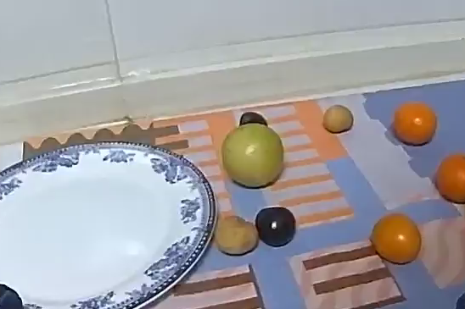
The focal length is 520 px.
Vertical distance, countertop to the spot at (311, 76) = 0.7 inches
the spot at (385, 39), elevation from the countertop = 1.8 inches
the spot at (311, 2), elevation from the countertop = 3.7 inches
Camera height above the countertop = 9.8 inches
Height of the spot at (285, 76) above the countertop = 0.8 inches
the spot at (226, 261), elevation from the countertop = 0.0 inches
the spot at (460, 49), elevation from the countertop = 1.1 inches
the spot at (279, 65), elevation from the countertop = 1.3 inches
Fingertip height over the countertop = 5.9 inches
